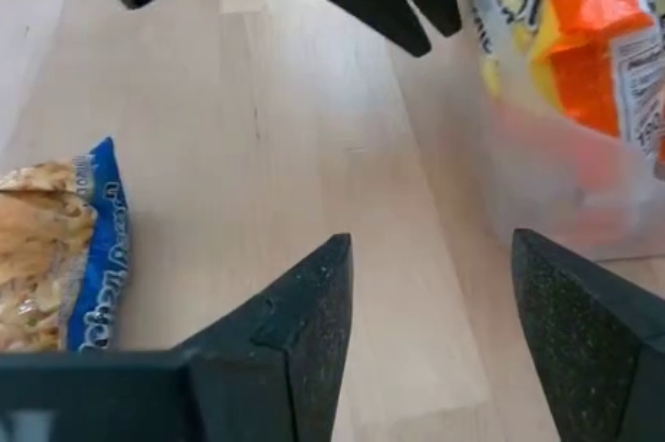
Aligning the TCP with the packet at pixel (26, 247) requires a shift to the left.
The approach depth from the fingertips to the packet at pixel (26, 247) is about 3.9 centimetres.
